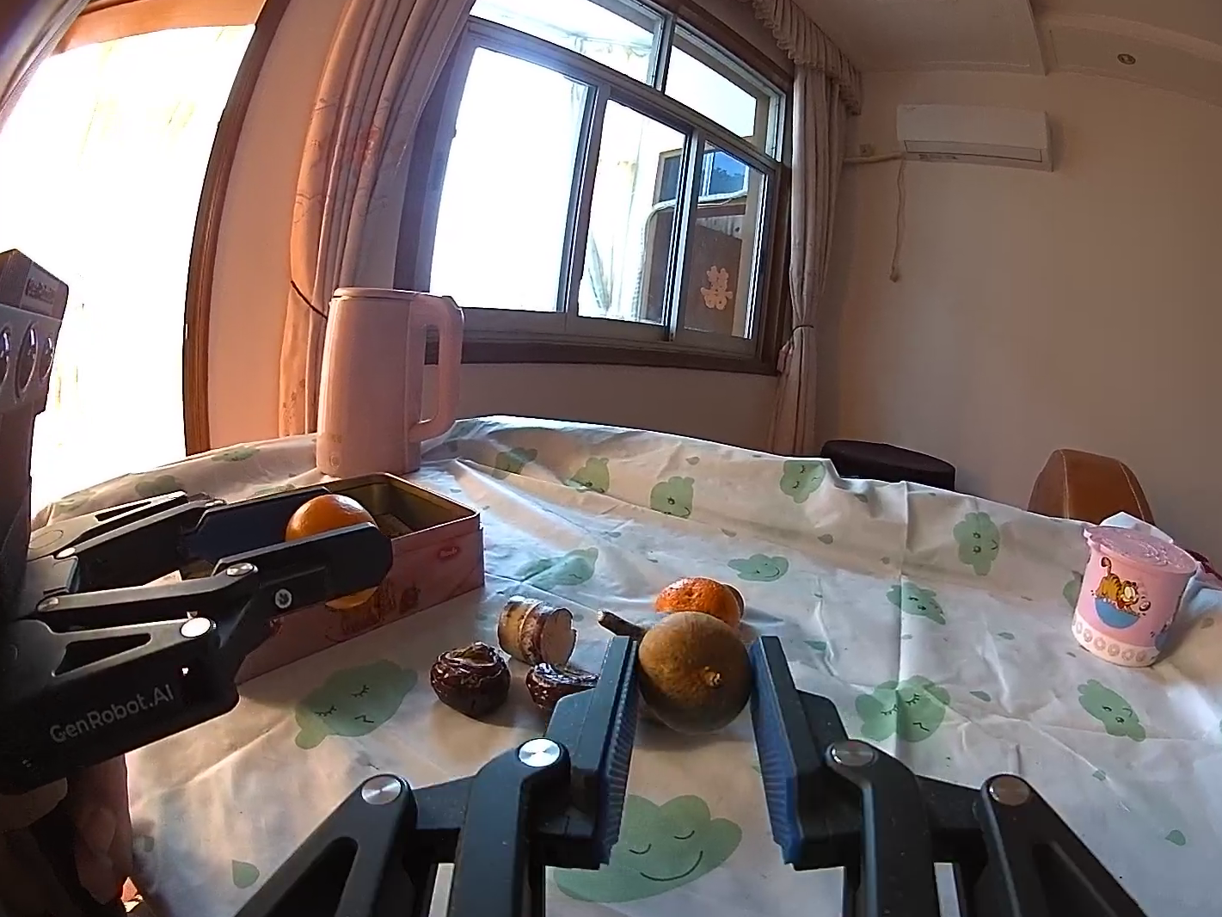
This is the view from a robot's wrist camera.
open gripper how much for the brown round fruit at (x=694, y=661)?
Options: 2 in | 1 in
1 in
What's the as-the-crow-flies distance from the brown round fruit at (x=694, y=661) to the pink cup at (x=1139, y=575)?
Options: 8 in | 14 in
14 in
